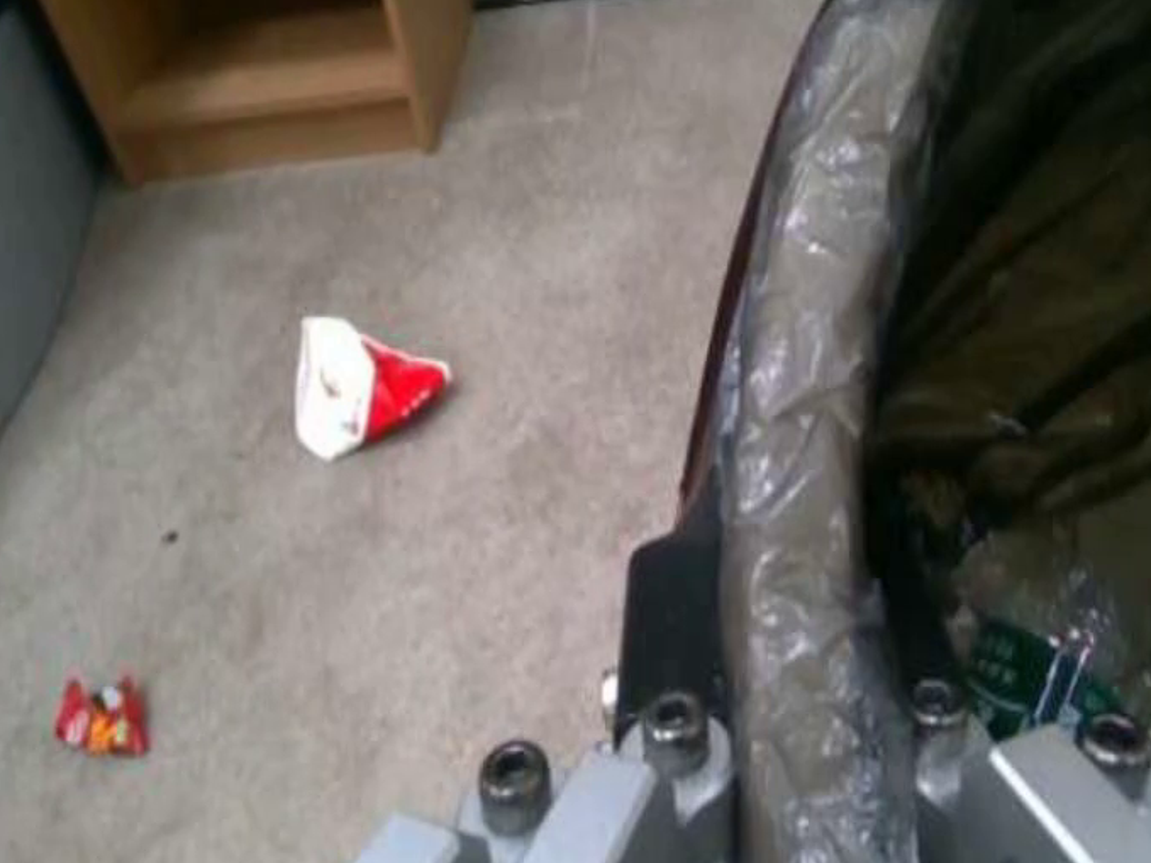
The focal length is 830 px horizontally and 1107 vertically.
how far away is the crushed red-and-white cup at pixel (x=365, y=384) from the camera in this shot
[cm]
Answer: roughly 80.1 centimetres
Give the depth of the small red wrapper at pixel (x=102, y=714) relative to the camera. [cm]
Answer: roughly 65.7 centimetres
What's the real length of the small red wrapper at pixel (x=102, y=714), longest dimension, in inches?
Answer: roughly 2.8 inches
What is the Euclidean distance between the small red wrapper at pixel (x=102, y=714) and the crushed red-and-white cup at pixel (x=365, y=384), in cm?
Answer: roughly 30.1 centimetres
